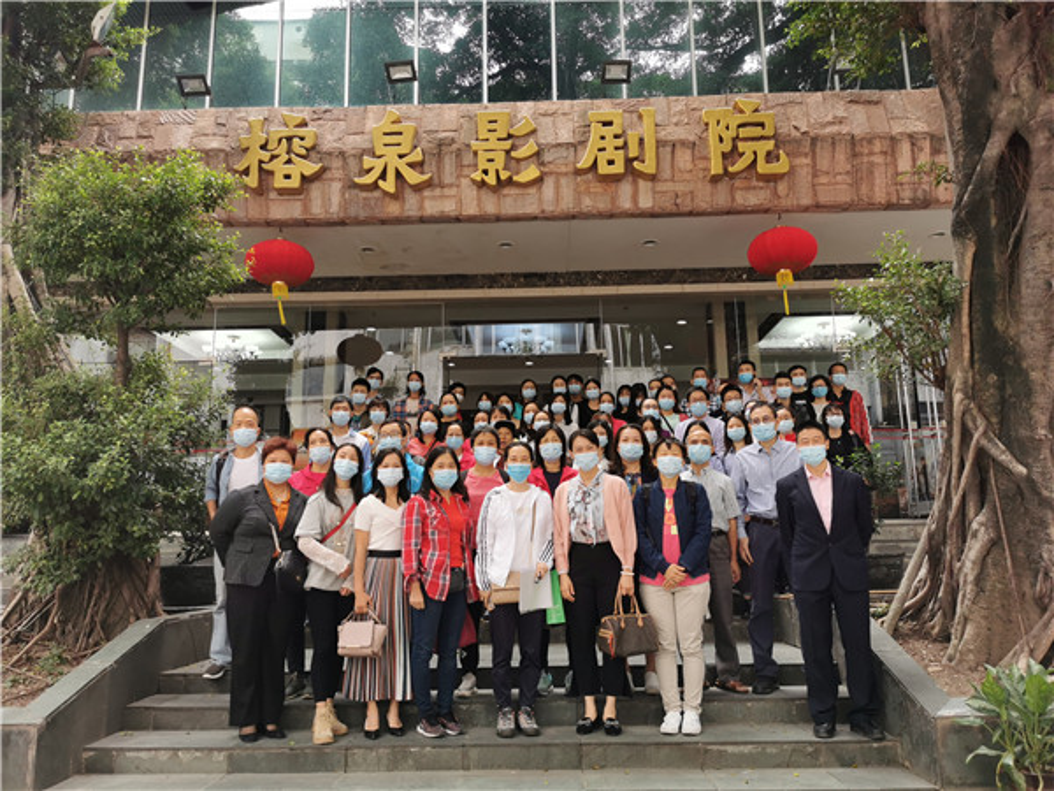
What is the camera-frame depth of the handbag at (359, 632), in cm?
444.0
